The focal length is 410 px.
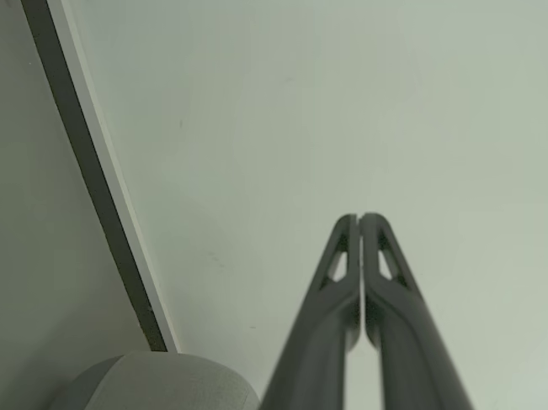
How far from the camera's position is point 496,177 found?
0.64m

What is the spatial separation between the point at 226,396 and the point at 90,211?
1.398 ft

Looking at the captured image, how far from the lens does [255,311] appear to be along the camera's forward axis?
36.45 inches

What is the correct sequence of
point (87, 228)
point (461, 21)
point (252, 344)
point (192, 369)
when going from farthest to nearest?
point (252, 344), point (87, 228), point (192, 369), point (461, 21)

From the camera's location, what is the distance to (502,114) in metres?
0.59

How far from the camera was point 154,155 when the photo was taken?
0.76 meters

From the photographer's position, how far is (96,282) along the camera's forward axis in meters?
0.86

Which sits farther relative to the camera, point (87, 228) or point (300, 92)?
point (87, 228)

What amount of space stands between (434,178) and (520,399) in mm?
687

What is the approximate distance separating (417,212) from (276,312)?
39.0 cm

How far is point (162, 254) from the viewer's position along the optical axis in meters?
0.88

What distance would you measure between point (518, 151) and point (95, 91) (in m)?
0.70

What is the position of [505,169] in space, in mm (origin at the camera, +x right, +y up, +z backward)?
(388, 60, -633)

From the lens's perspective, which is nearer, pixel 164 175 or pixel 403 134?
pixel 403 134

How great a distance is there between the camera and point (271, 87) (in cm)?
64.4

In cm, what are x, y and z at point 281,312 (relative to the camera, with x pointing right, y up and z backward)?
(1.9, -23.3, -91.0)

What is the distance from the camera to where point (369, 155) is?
67.1 cm

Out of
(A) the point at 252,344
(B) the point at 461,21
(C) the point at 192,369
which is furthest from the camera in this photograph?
(A) the point at 252,344

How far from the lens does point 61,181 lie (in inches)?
30.11

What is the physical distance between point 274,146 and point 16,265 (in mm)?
424

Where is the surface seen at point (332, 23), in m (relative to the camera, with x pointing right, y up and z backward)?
(0.082, 0.261, -0.573)

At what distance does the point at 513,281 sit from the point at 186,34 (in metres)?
0.73

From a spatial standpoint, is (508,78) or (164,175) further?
(164,175)
